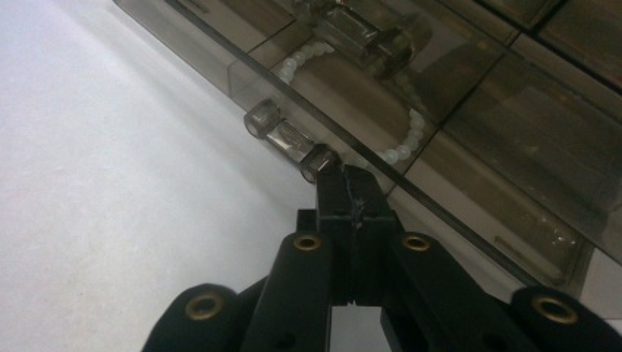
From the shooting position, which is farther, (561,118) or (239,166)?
(239,166)

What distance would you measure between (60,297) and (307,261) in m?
0.084

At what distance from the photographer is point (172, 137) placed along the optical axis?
0.123 meters

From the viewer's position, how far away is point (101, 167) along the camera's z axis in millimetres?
114

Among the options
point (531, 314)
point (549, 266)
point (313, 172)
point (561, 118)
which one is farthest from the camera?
point (549, 266)

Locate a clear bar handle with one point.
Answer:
(289, 140)

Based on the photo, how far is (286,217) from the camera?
11.6 centimetres

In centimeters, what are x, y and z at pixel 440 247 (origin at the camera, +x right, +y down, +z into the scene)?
(2.7, 1.5, 6.7)

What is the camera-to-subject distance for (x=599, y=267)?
12.4cm

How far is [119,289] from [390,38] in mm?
109

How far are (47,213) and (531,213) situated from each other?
17.8 centimetres

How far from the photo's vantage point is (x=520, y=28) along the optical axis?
67mm

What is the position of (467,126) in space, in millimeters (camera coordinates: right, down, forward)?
(45, -14, 91)

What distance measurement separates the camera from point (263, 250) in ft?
0.364

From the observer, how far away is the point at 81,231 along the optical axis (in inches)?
4.11

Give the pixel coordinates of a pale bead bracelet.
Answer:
(407, 138)

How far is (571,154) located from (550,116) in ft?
0.039

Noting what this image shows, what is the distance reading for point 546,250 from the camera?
12.3 cm

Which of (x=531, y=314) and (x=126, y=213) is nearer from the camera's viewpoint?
(x=531, y=314)
